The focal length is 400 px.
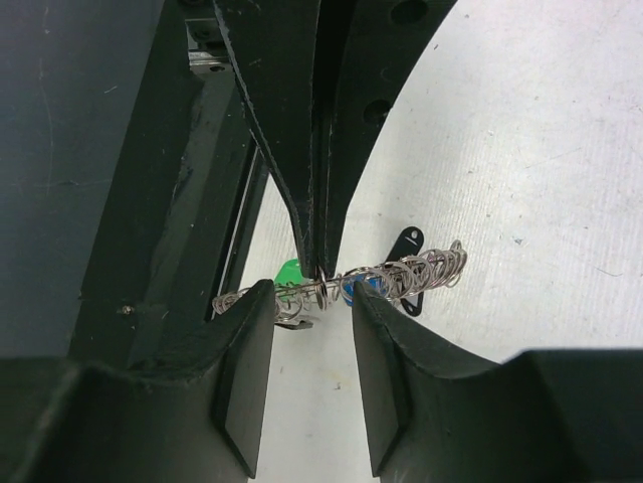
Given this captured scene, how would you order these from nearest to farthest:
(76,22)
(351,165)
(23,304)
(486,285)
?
1. (351,165)
2. (486,285)
3. (23,304)
4. (76,22)

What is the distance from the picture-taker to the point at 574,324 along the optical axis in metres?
0.304

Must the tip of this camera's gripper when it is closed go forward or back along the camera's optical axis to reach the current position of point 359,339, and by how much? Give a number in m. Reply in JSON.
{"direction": "back", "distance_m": 0.024}

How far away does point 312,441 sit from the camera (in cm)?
32.8

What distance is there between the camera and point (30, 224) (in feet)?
1.330

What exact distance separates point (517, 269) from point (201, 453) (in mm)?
310

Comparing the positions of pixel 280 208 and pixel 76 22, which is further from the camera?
pixel 76 22

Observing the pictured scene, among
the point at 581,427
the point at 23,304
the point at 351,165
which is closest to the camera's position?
the point at 581,427

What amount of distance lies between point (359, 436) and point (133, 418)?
1.033 feet

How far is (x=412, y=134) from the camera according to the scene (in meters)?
0.346

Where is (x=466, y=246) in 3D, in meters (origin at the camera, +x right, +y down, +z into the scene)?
(0.122, 0.005, 0.326)

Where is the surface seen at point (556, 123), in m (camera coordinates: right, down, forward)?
(0.197, -0.097, 0.326)

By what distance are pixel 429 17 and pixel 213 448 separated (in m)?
0.096

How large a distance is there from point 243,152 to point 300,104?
28.1cm

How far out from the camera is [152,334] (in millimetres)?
365

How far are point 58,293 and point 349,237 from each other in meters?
0.293

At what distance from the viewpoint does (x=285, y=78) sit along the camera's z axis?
3.82 inches

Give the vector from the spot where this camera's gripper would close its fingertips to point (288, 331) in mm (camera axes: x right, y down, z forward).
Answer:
(-24, 60, 195)

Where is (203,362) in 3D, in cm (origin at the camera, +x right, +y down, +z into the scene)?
(-2.2, 2.3, 7.4)

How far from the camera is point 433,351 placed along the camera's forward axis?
80mm

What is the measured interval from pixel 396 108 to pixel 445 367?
0.319 metres

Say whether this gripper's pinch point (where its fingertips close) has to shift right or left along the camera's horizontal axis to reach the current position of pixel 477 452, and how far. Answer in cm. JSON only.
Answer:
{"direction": "right", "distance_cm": 2.1}

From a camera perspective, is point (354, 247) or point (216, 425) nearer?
point (216, 425)

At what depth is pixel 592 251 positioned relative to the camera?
0.309 m

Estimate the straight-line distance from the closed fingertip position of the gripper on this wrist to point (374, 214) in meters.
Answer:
0.204

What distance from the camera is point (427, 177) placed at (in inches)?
13.35
